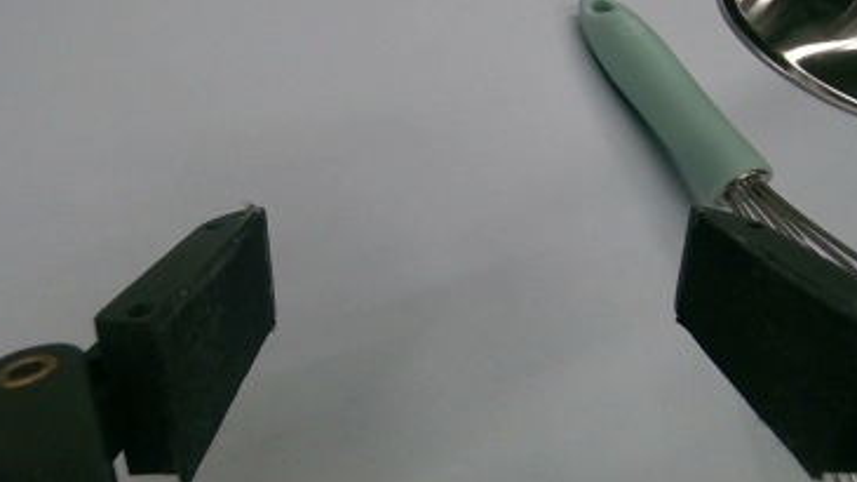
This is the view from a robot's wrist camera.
> Can you tell how far the pale green handle is from the camera? Answer in cm. Return JSON.
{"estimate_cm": 17.6}
> What width must the gripper clear to close on the pale green handle? Answer in cm. Return JSON.
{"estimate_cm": 2.3}
